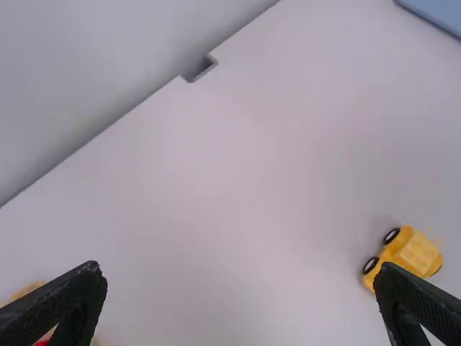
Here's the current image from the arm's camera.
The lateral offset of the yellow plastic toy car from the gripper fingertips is 20.0 cm to the right.
